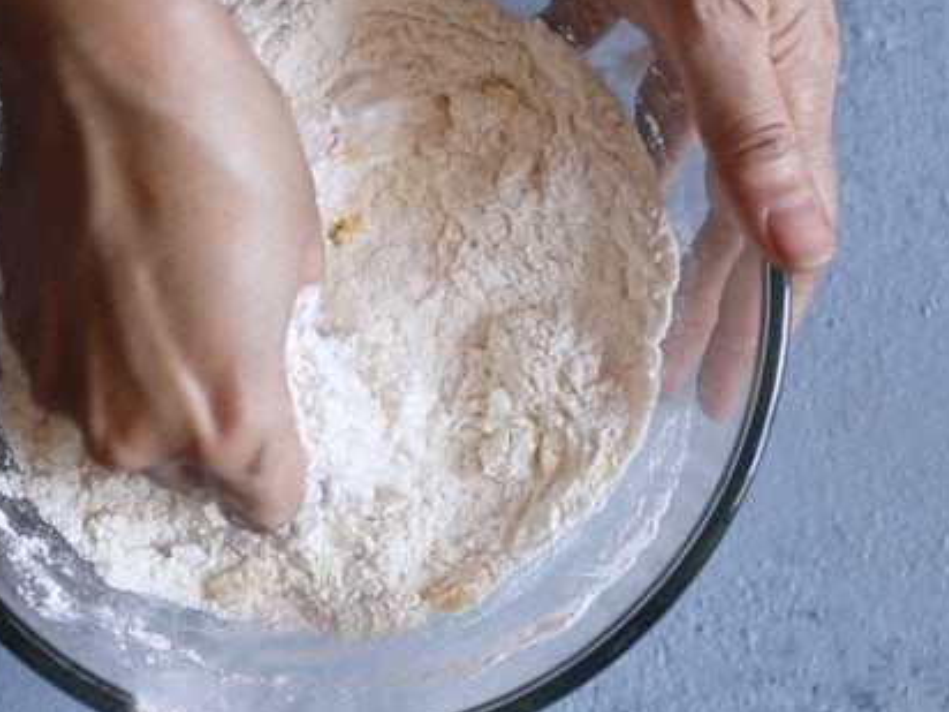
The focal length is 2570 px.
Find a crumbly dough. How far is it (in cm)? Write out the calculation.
Location: (415, 309)
Opposite edges: (305, 627), (512, 19)
Apparent span = √((512 - 305)² + (627 - 19)²) = 642 px
Actual span ≈ 17.5 cm
Distance from the camera = focal length · actual span / apparent span = 2570 · 17.5 / 642 = 70.1 cm
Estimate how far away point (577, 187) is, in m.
0.70
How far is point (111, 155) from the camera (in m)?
0.57
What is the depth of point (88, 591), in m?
0.72
